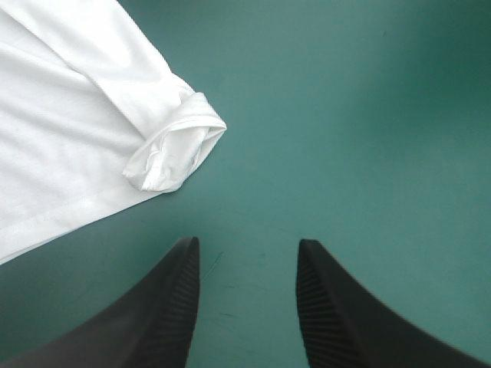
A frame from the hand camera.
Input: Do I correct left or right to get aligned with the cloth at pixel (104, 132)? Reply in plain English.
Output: To reach the cloth, the hand has to go left.
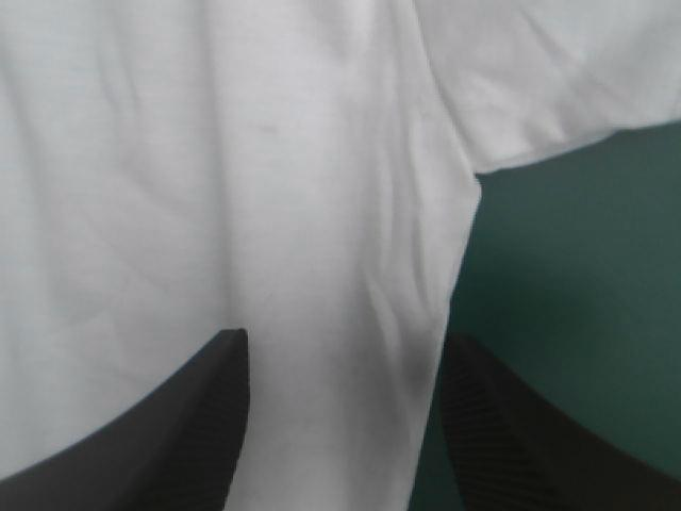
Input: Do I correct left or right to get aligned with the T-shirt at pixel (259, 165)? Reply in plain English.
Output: To reach the T-shirt, the hand has to go left.
